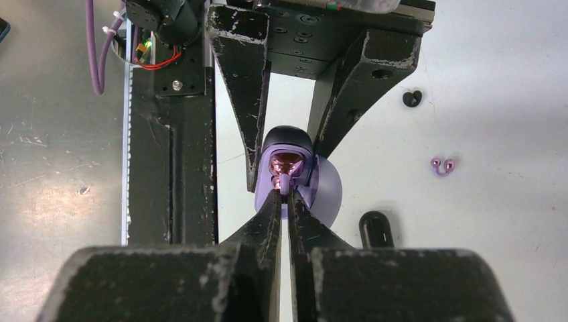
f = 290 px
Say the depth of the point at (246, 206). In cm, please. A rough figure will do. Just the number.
39

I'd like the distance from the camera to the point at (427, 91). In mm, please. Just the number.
407

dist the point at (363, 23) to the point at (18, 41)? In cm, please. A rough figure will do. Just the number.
56

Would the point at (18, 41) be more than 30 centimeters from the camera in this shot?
Yep

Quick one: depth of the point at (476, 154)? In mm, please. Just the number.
395

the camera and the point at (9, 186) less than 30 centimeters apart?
Nope

